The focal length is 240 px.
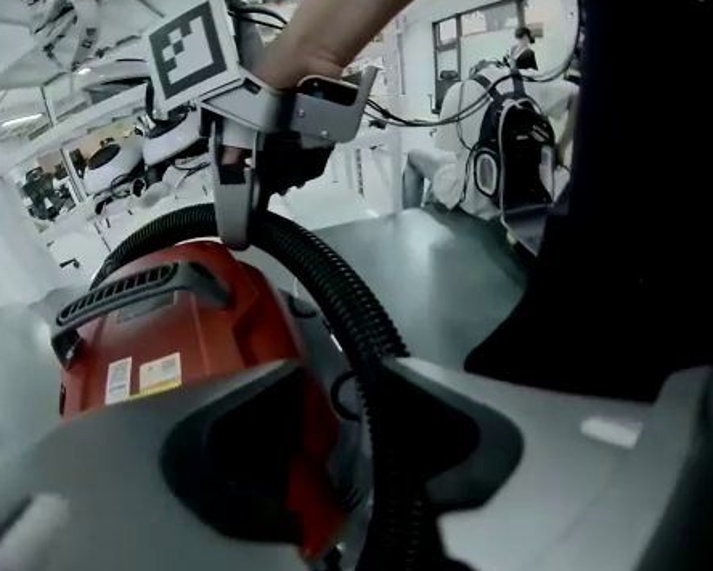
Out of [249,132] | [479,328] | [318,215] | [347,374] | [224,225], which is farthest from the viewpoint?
[318,215]

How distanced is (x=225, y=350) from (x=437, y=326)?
23.57 inches

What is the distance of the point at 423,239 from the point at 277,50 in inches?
35.37

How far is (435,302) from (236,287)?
2.071 feet

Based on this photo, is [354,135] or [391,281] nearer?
[354,135]

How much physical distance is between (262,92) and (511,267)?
36.40 inches

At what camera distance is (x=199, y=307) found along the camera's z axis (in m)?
0.16

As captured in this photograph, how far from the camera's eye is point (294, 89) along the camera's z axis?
0.431 feet

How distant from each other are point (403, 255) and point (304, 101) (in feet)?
2.57

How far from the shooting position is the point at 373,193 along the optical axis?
1580mm

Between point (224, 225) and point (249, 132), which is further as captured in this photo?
point (224, 225)

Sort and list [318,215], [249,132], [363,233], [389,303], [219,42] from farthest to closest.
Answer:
[318,215] → [363,233] → [389,303] → [249,132] → [219,42]

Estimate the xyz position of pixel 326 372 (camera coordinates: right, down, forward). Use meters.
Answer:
(-0.025, 0.077, 0.210)

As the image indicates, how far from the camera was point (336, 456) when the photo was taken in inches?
6.67

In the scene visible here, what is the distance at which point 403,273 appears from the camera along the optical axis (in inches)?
32.24

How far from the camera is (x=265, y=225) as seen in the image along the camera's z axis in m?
0.18

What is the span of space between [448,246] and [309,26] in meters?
0.90

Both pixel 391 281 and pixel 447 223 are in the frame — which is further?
pixel 447 223

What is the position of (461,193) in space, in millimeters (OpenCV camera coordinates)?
(481, -400, 998)

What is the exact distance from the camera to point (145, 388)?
12.9cm

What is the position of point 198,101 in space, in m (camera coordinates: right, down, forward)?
(-0.097, -0.109, 0.102)

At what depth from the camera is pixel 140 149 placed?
757mm

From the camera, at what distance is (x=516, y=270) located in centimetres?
78.6
